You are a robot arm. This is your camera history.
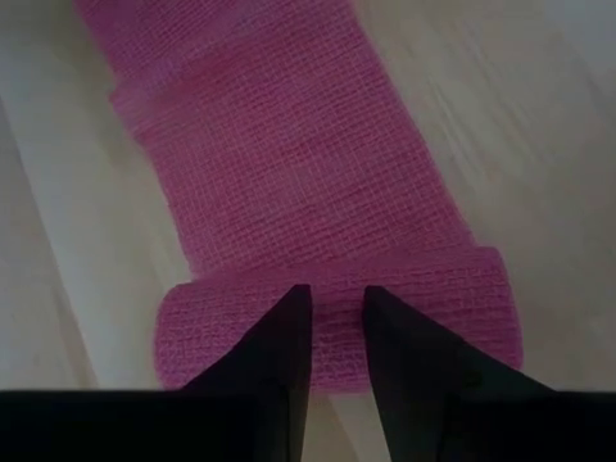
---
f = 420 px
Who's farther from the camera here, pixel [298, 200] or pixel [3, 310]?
pixel [3, 310]
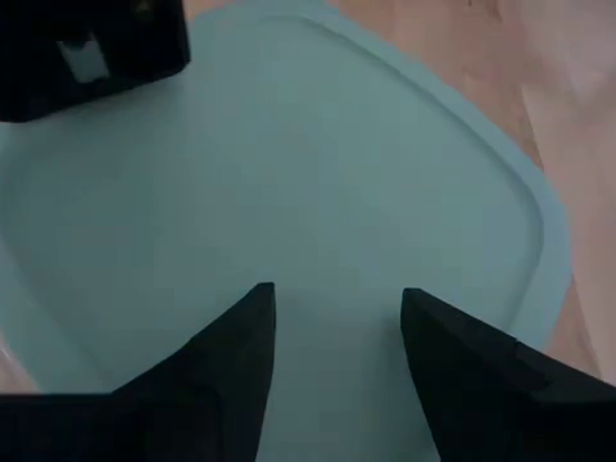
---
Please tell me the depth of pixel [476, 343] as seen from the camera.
7.3 centimetres
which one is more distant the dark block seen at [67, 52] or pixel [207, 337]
the dark block seen at [67, 52]
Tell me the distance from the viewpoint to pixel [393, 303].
15.4 centimetres
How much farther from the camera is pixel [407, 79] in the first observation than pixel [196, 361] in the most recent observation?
8.8 centimetres
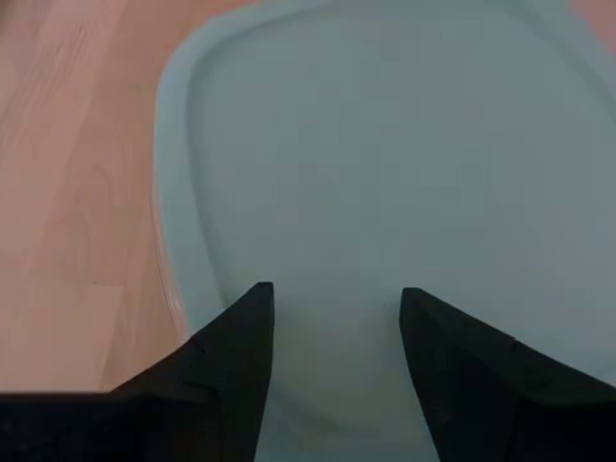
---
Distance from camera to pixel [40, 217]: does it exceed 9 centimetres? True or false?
true
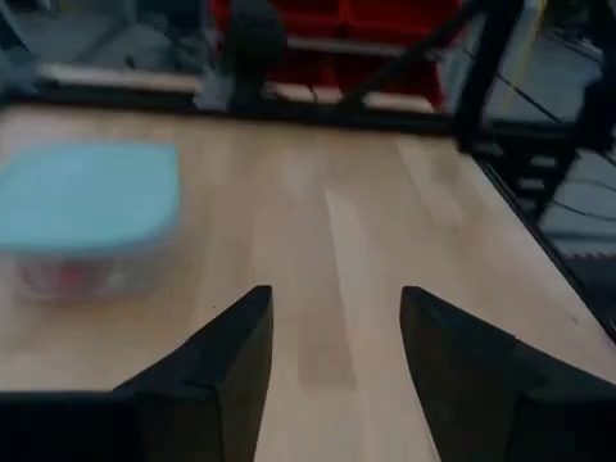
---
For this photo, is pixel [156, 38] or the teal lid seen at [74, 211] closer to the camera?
the teal lid seen at [74, 211]
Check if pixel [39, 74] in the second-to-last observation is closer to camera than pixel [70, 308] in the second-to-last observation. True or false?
false
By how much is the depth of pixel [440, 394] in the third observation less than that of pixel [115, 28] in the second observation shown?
2.7 centimetres
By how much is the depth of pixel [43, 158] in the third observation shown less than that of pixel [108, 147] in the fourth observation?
21.3 centimetres
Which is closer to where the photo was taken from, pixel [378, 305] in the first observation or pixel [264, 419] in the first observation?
pixel [264, 419] in the first observation
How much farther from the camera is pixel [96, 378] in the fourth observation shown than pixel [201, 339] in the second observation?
21.5 centimetres
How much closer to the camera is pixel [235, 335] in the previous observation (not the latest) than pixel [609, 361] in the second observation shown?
11.5 centimetres
